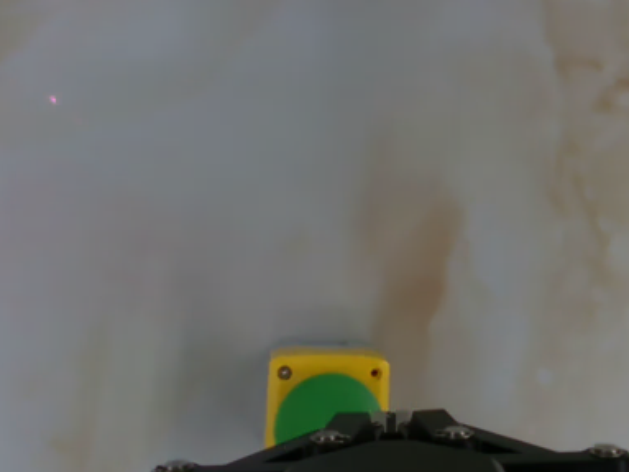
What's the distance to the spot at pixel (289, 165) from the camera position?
48.2 centimeters
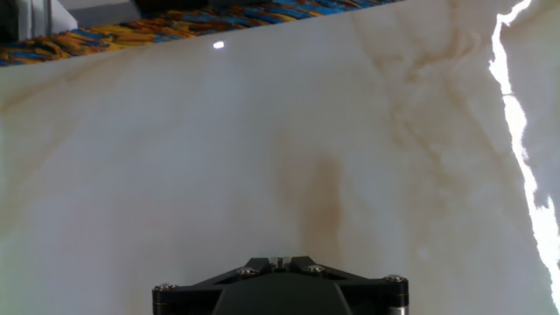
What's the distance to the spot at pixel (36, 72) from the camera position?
45.1 centimeters
